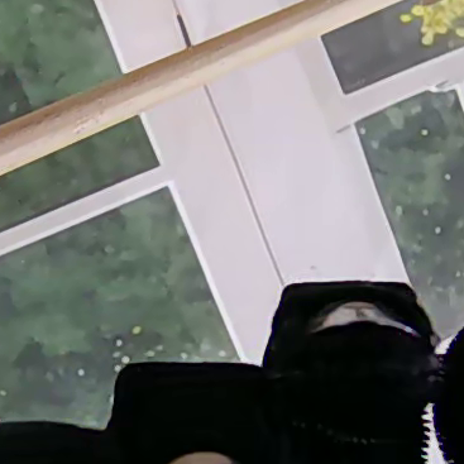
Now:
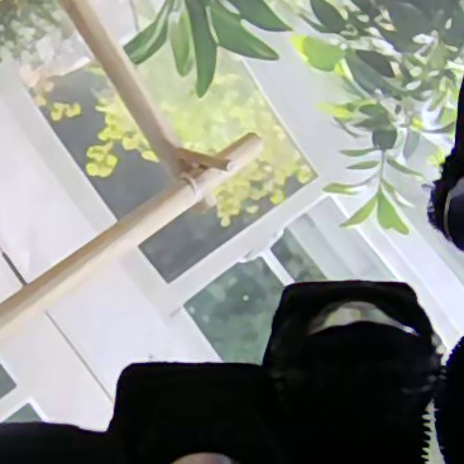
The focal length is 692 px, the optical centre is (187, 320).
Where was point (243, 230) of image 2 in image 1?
[444, 54]
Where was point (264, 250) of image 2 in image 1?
[461, 84]
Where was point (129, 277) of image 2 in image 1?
[304, 74]
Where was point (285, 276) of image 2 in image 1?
out of view
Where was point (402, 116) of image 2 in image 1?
out of view
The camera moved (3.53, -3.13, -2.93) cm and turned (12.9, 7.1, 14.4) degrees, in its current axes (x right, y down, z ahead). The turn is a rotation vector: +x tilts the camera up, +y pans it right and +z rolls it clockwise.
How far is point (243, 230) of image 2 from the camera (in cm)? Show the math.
Same point in image 1: (444, 54)
Lens distortion: small
With the camera's turn undone = (444, 54) rotated by (-12.9, -7.1, -14.4) degrees = (290, 186)
Disparity in x = 290 - 243 = 47 px
Pixels from centre = 290 - 187 = 103 px
Depth = (focal length · move right - pixels from centre · move ahead) / disparity = (692 · 3.53 - 103 · (-2.93)) / 47 = (2442.76 - (-301.79)) / 47 = 2744.55 / 47 = 58.4 cm
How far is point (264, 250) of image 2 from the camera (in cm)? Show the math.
Same point in image 1: (461, 84)
Lens distortion: small
With the camera's turn undone = (461, 84) rotated by (-12.9, -7.1, -14.4) degrees = (312, 208)
Disparity in x = 312 - 264 = 48 px
Pixels from centre = 312 - 187 = 125 px
Depth = (focal length · move right - pixels from centre · move ahead) / disparity = (692 · 3.53 - 125 · (-2.93)) / 48 = (2442.76 - (-366.25)) / 48 = 2809.01 / 48 = 58.5 cm
